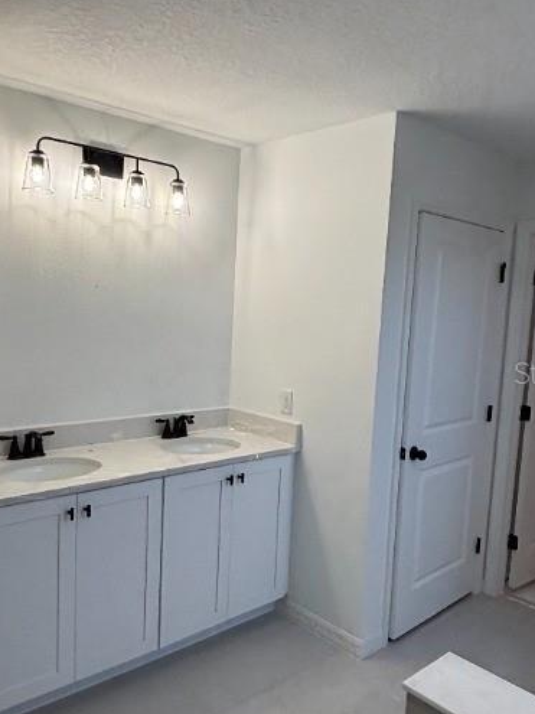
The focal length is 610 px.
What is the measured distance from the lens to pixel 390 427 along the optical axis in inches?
109

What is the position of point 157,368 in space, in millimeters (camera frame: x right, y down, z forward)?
(-552, 60, 3072)

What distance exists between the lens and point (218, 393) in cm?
336

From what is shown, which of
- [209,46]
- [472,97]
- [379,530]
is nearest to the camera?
[209,46]

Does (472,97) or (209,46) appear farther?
(472,97)

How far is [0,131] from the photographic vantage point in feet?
8.08

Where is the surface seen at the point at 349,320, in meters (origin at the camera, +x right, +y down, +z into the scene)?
(0.37, -0.16, 2.76)

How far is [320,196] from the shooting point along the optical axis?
2.88m

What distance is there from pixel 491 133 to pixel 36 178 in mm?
2002

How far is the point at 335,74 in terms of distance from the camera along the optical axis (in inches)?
86.5

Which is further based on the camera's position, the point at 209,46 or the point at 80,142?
the point at 80,142

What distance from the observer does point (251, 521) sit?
2862mm

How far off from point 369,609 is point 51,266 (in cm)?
209

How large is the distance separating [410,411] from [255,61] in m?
1.61

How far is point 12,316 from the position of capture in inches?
100

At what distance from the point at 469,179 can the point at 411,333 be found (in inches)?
33.0

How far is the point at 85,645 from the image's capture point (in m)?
2.31

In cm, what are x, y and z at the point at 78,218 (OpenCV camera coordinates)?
(-83, -61, 271)

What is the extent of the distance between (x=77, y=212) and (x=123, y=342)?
2.05ft

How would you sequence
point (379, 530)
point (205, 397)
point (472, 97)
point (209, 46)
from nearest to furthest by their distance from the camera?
point (209, 46)
point (472, 97)
point (379, 530)
point (205, 397)

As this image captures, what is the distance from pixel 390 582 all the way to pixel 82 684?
1418 mm

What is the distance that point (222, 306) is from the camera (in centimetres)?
332

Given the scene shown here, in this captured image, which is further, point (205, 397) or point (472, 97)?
point (205, 397)
